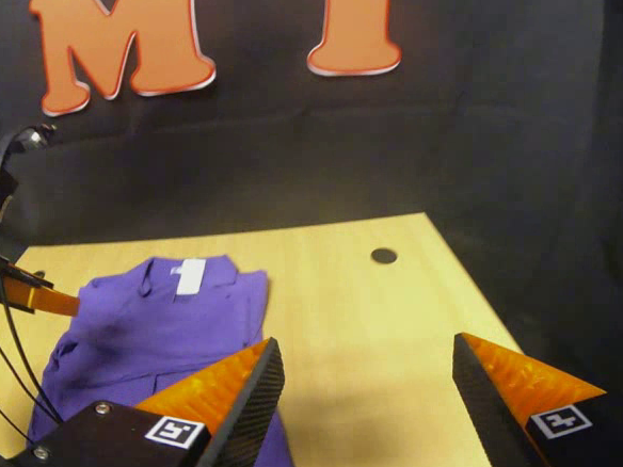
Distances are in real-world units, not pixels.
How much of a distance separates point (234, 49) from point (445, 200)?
1.826 feet

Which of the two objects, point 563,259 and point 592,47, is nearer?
point 592,47

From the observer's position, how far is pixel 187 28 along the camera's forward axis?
41.1cm

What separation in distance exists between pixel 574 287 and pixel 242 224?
0.850 metres

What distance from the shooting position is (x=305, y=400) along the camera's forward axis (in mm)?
405

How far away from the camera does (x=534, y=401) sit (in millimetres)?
79

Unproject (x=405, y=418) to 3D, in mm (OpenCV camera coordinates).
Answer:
(108, 269, 364)

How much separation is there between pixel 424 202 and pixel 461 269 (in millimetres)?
203

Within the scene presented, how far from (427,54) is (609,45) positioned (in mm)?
422

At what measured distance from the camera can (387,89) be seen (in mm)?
527

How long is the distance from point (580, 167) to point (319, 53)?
640mm

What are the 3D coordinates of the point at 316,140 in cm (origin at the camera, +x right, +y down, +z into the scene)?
(0.6, -19.0, 59.6)

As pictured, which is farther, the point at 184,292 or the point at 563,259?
the point at 563,259

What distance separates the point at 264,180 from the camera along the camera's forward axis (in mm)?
656

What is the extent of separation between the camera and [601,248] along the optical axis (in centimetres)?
58.6

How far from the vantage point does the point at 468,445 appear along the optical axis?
1.015 feet

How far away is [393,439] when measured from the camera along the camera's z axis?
1.107ft

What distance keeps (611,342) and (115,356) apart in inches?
42.44

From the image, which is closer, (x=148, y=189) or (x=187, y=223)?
(x=148, y=189)

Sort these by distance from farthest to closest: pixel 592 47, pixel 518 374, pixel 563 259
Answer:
1. pixel 563 259
2. pixel 592 47
3. pixel 518 374

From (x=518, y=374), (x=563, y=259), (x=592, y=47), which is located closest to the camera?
(x=518, y=374)

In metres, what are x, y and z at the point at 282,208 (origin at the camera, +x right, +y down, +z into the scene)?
(-0.062, -0.059, 0.716)

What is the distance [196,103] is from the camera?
515mm
